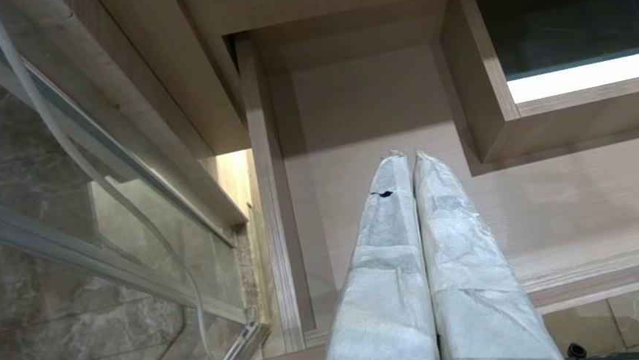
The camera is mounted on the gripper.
Query: does the camera sit more than 1000 mm from the spot at (616, 219)
Reply YES or NO.
Result: NO
Query: distance from camera to the spot at (531, 178), in millimeters? Just the number.
Result: 585
Query: The spot at (630, 40) is how far from the camera, in millimeters? Just the number.
Result: 659
Query: what depth is the spot at (439, 12) at
In millimeters, please. Just the number.
Result: 620
Query: Could you estimate how far the spot at (352, 69) is from the camera, in millimeters? Just the number.
Result: 678
Query: whether the spot at (635, 213) is farther from the viewer than the spot at (548, 9)
Reply YES or NO.
Result: NO
Query: Compute the norm of the vector from the spot at (616, 219) to the spot at (352, 69). In millimeters, please. Just the number.
Result: 399
